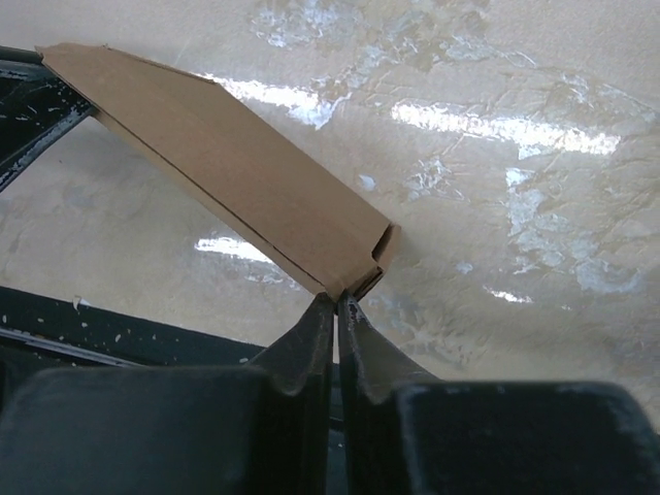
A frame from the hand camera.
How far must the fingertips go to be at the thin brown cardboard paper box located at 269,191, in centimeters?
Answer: 4.7
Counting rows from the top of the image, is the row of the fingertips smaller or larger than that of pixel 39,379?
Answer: smaller
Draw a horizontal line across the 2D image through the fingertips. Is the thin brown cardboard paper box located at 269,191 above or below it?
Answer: above
